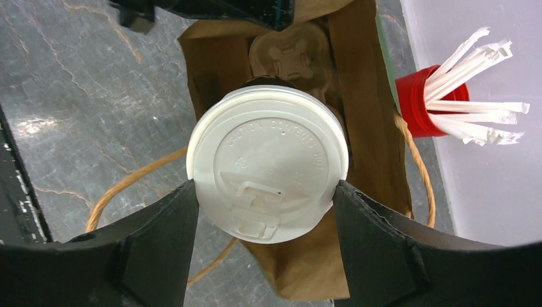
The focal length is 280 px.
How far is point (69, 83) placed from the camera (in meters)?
0.355

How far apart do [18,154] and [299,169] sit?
37.4cm

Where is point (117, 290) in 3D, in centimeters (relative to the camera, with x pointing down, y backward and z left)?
(3.3, -6.7, 3.7)

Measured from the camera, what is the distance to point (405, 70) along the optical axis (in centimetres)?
58.4

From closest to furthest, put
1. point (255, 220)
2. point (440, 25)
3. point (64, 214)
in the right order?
point (255, 220) → point (64, 214) → point (440, 25)

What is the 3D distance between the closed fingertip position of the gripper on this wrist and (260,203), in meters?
0.011

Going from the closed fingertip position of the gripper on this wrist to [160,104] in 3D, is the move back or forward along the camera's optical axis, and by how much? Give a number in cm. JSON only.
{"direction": "forward", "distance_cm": 24.6}

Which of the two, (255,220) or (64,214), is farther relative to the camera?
(64,214)

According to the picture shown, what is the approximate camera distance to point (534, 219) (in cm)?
51.3

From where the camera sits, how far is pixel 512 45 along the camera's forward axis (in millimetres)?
468

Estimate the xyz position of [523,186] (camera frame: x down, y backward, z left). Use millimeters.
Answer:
(60, -512, -475)

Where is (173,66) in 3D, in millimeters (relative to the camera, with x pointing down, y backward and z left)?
(-129, -404, 141)

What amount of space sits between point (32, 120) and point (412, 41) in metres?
0.683

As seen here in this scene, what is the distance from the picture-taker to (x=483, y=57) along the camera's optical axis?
371 mm

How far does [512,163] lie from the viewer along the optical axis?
1.691ft

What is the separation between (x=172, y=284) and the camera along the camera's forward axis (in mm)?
104

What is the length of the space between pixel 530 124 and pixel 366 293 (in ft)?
1.883

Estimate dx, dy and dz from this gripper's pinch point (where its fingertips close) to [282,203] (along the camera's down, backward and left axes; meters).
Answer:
(0.010, -0.003, -0.009)

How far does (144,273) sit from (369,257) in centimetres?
7.3

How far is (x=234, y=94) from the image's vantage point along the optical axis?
13.1cm

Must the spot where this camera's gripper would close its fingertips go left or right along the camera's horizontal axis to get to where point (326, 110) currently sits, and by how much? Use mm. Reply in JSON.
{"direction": "right", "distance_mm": 30}

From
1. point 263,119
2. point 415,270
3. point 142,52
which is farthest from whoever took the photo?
point 142,52

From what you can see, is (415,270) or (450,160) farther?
(450,160)

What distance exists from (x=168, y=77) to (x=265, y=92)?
319 mm

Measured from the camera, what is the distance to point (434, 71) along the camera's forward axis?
1.357 feet

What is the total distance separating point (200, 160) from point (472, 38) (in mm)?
399

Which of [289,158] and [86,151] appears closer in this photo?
[289,158]
